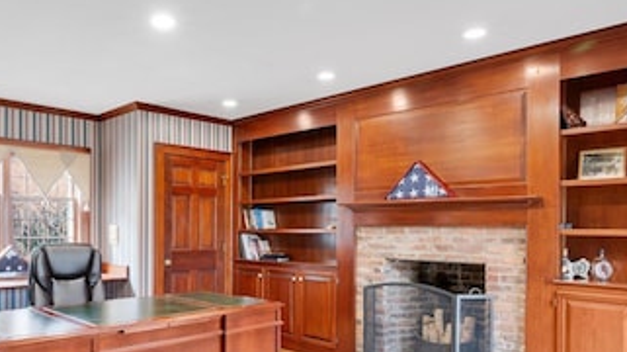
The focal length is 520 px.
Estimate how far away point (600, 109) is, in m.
3.686
